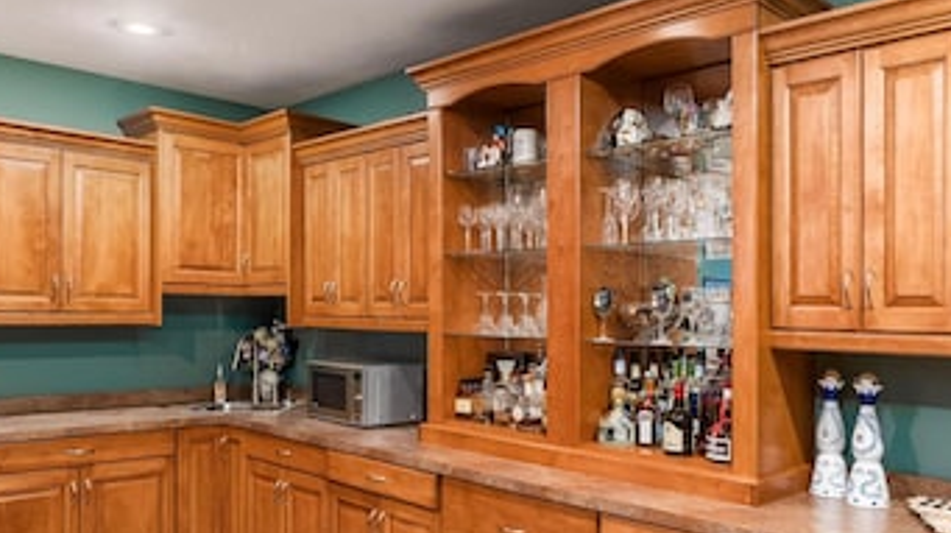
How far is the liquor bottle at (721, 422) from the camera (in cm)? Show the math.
Endpoints: (724, 386), (723, 463)
True size ≈ 23.9 cm
Size in the image = √((724 - 723)² + (463 - 386)²) = 77 px
Focal length ≈ 830 px
Depth = focal length × true size / size in the image = 830 × 23.9 / 77 = 257.6 cm
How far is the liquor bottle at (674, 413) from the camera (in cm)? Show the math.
Endpoints: (676, 378), (676, 455)
True size ≈ 25.0 cm
Size in the image = 455 - 378 = 77 px
Depth = focal length × true size / size in the image = 830 × 25.0 / 77 = 269.5 cm
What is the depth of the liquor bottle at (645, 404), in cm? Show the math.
Endpoints: (646, 371), (646, 447)
True size ≈ 25.9 cm
Size in the image = 447 - 371 = 76 px
Depth = focal length × true size / size in the image = 830 × 25.9 / 76 = 282.9 cm
